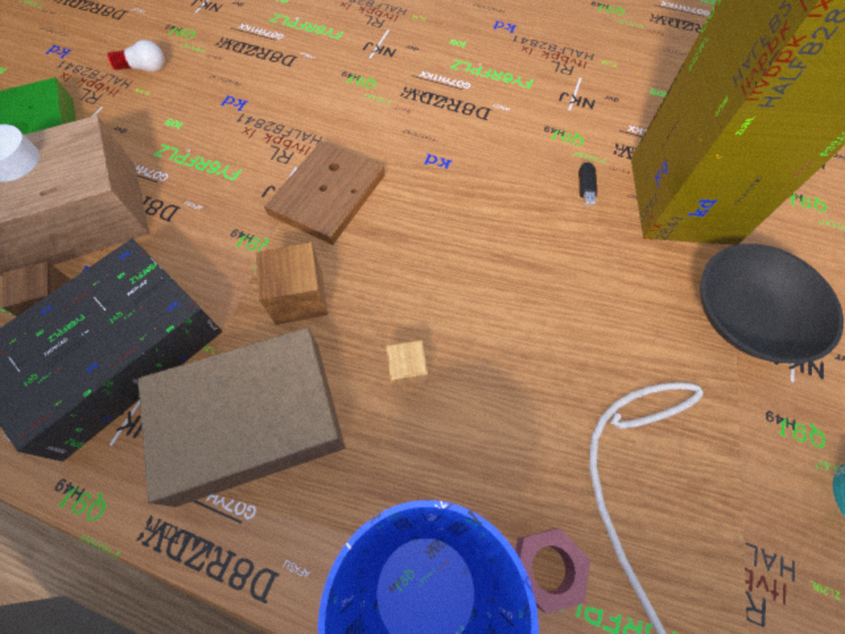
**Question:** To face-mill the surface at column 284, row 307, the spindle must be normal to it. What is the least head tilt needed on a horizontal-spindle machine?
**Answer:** 0 deg

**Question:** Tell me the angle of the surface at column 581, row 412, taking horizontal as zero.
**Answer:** 0 deg

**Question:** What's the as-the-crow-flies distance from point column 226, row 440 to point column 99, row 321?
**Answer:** 0.12 m

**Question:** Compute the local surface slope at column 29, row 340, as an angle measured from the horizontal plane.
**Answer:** 0 deg

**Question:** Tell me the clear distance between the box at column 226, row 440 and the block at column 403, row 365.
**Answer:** 0.04 m

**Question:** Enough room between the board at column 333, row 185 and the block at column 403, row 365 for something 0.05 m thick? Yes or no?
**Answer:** yes

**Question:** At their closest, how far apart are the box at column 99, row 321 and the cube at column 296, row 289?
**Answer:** 0.04 m

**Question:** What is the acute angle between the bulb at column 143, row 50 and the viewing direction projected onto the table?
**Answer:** 77 deg

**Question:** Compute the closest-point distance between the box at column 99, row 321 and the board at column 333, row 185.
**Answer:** 0.09 m

